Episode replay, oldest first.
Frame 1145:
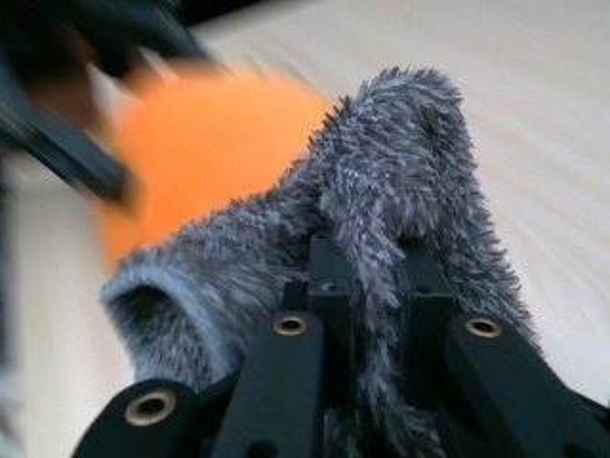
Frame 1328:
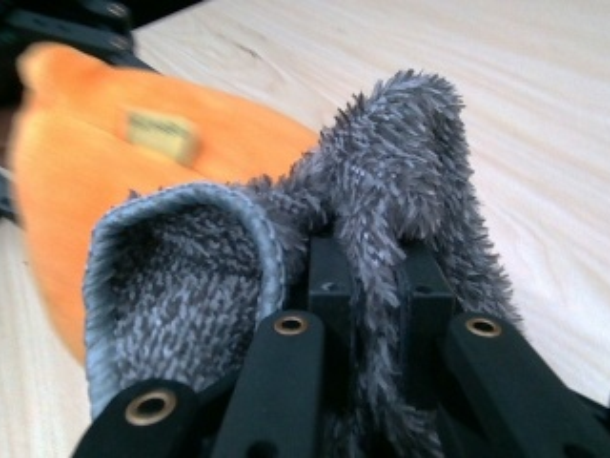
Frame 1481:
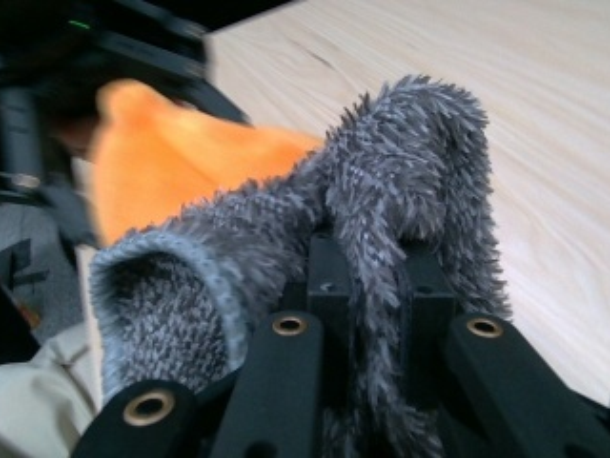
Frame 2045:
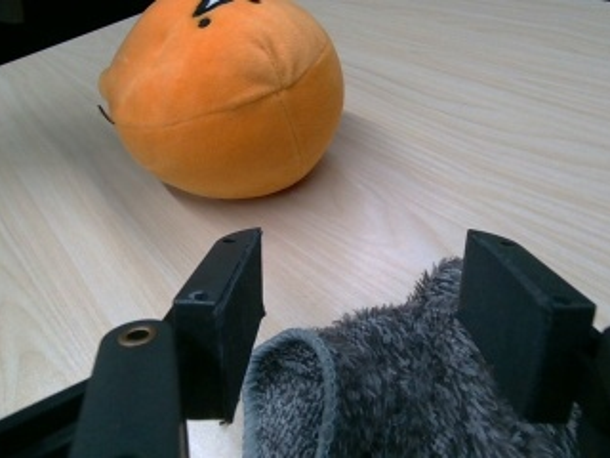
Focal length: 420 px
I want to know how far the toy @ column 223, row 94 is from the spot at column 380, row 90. 173 mm
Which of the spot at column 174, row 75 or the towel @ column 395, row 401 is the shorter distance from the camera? the towel @ column 395, row 401
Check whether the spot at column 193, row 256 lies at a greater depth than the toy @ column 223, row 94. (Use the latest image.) yes
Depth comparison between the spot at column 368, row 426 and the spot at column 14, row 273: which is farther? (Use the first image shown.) the spot at column 14, row 273
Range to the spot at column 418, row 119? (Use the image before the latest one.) 93 mm
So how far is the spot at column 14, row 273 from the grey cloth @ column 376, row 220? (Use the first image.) 264 mm
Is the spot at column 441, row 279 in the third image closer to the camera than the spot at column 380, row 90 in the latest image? yes
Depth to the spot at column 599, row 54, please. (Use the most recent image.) 312 mm
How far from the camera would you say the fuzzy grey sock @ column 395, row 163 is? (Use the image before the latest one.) 89 mm
